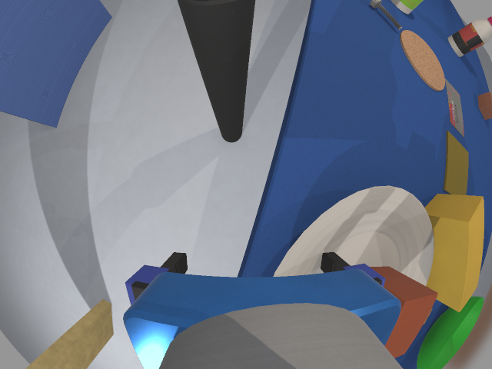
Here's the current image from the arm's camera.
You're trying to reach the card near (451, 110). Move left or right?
Easy: right.
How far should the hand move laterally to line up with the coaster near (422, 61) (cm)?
Just about 24.3 cm right.
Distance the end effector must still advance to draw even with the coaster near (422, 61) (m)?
0.018 m from the fingertips.
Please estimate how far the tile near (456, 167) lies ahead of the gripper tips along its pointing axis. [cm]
That'd be 1.6 cm.
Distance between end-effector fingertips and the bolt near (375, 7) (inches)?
The fingertips are 14.3 in from the bolt near (375, 7).
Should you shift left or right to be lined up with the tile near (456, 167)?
My answer: right.
